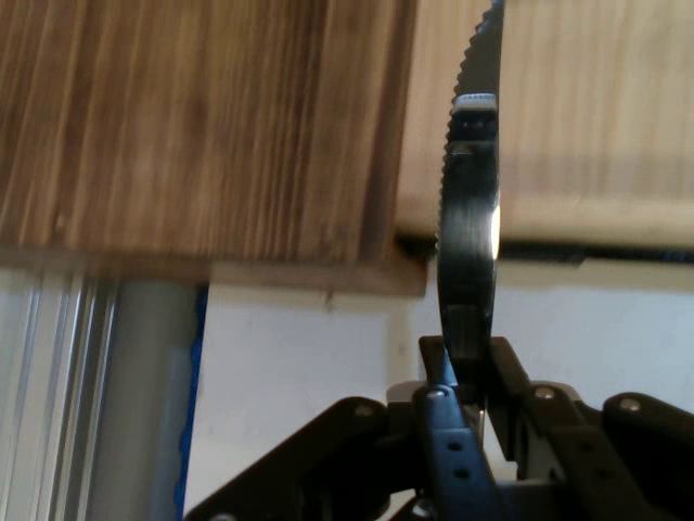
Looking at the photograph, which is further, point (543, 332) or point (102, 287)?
point (102, 287)

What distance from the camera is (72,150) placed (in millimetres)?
413

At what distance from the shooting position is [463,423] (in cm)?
12.1

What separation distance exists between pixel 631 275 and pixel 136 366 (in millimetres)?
379

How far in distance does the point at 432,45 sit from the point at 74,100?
0.811ft

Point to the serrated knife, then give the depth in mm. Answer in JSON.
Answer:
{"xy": [472, 207], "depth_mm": 157}

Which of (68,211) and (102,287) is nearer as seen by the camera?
(68,211)

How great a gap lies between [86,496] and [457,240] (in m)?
0.459

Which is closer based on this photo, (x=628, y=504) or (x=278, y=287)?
(x=628, y=504)

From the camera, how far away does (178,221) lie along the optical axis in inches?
15.01

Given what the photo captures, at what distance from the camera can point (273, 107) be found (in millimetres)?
382

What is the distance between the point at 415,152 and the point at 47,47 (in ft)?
0.840

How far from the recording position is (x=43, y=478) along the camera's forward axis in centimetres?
51.0

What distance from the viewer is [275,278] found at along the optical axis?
17.63 inches

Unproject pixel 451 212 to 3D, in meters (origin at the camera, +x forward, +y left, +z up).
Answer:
(0.158, -0.025, 0.012)

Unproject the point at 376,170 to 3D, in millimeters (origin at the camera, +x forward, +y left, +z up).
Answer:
(359, -16, 49)

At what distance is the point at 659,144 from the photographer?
17.09 inches

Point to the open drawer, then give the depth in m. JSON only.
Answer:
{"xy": [586, 107], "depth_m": 0.453}

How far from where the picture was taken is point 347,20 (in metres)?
0.379
